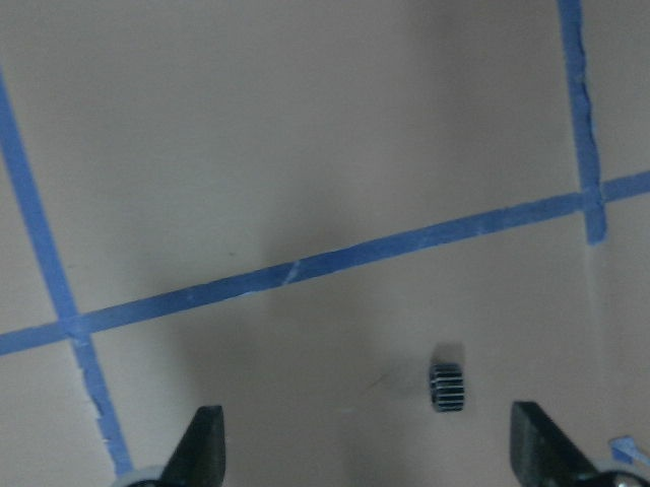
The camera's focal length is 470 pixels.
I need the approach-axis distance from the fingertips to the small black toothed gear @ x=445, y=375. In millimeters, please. 61 mm
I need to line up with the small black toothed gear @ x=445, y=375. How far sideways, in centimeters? right 4.3 cm
